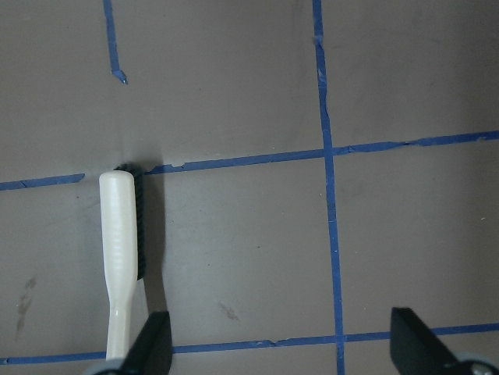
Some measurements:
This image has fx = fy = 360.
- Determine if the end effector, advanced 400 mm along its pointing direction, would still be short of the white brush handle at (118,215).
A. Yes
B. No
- B.
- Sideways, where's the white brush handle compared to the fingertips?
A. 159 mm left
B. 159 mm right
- A.
